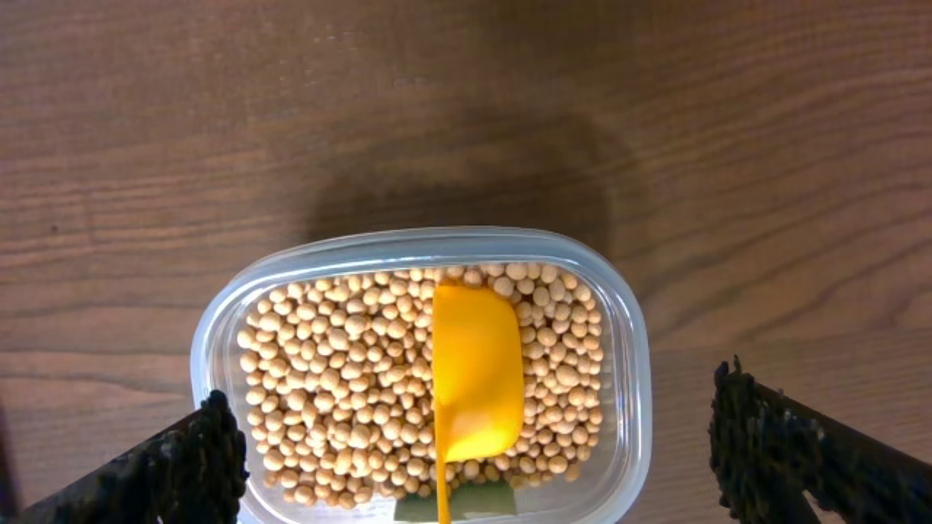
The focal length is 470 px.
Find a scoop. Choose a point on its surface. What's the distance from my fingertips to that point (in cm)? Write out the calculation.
Where the fingertips would meet: pixel (460, 433), depth: about 9.5 cm
Scoop: pixel (476, 339), depth: about 16.6 cm
Ahead = object depth - fingertip depth = 16.6 - 9.5 = 7.1 cm
Right of the fingertips: about 0.6 cm
Down from the fingertips: about -0.7 cm
Straight-line distance = sqrt(ahead^2 + right^2 + down^2) = sqrt(7.1^2 + 0.6^2 + (-0.7)^2) = 7.2 cm
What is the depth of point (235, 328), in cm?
17.1
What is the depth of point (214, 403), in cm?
8.8
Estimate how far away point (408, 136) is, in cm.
22.4
